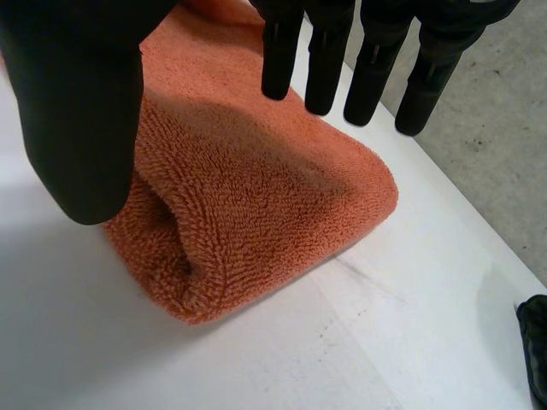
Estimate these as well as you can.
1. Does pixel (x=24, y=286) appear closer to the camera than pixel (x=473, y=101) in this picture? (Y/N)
Y
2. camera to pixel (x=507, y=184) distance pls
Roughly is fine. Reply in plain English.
In this image, the depth of pixel (x=507, y=184) is roughly 0.58 m.
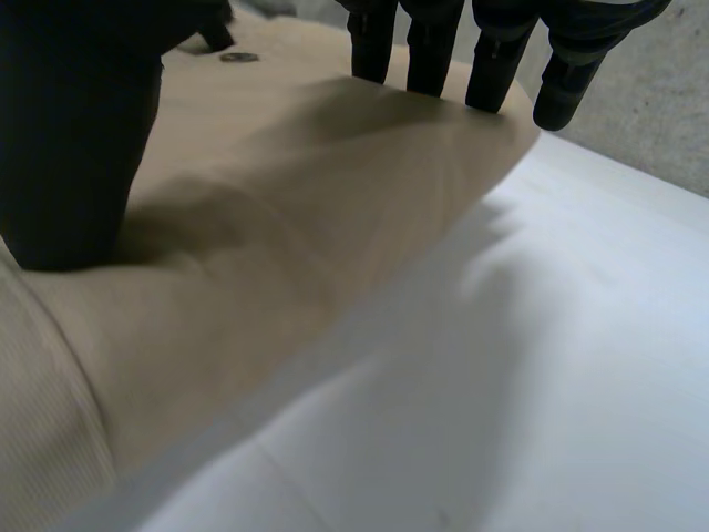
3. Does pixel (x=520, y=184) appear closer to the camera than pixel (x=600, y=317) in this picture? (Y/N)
N
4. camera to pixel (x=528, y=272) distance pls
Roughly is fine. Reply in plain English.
In this image, the depth of pixel (x=528, y=272) is roughly 0.21 m.
